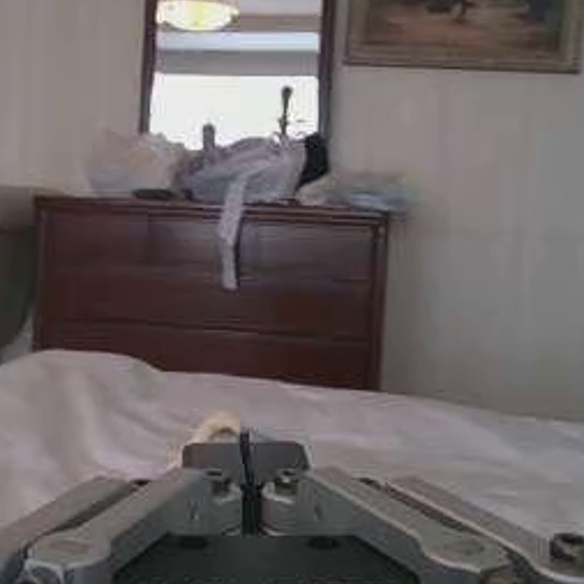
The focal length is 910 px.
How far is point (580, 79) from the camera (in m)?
3.11
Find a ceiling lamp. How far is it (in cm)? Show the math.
Position in the image: (185, 10)
Edges: (160, 1), (222, 1)
Size in the image = 222 − 160 = 62 px
True size ≈ 23.2 cm
Depth = focal length × true size / size in the image = 910 × 23.2 / 62 = 340.5 cm
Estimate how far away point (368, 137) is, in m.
3.27
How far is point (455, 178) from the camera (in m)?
3.21
